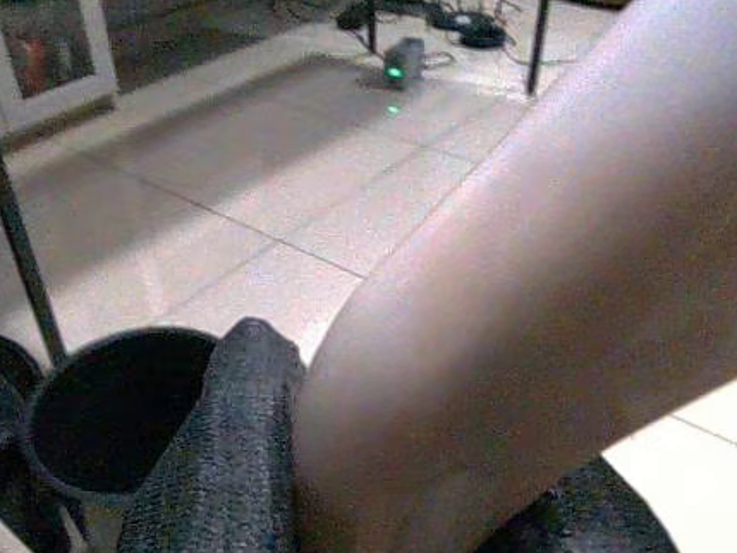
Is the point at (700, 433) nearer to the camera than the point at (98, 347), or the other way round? point at (98, 347)
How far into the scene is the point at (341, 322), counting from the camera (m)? 0.067
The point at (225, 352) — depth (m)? 0.077
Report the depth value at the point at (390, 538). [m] 0.065
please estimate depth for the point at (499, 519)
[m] 0.063
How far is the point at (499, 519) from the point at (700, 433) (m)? 1.028
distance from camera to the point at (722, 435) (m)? 0.974
